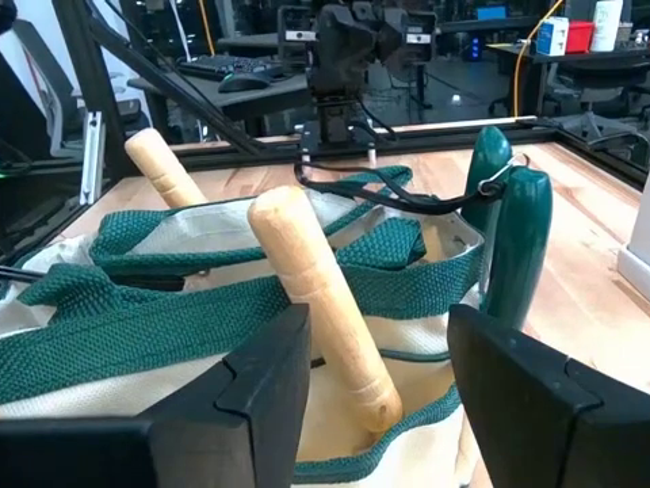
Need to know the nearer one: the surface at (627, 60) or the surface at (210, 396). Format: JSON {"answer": "surface at (210, 396)"}
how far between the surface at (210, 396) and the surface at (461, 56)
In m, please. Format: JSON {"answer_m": 4.63}
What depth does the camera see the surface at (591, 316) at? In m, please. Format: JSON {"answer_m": 0.33}
